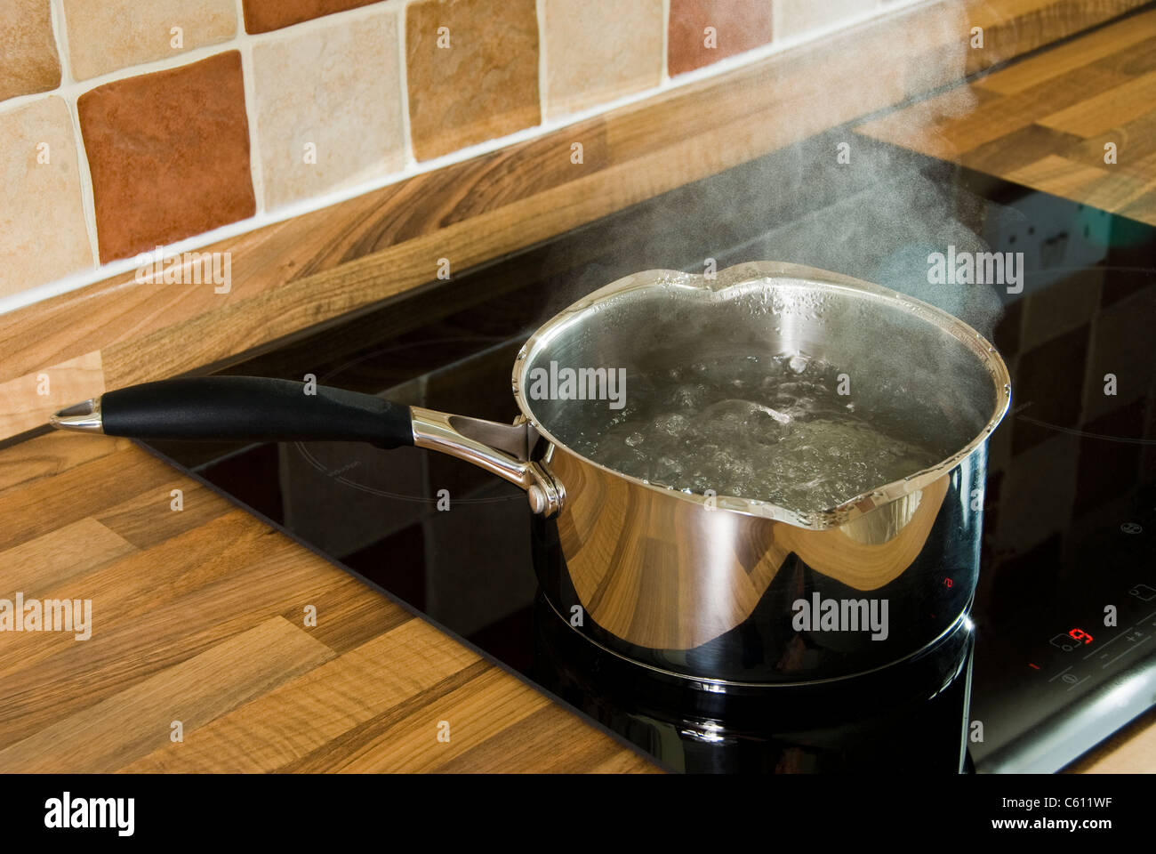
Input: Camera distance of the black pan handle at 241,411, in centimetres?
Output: 74.1 centimetres
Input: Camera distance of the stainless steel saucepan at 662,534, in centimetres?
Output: 69.2 centimetres
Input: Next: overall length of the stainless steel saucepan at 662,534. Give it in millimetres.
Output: 326 millimetres
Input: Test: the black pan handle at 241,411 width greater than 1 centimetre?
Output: yes
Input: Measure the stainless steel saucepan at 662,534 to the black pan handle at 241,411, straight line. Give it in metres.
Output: 0.162 metres
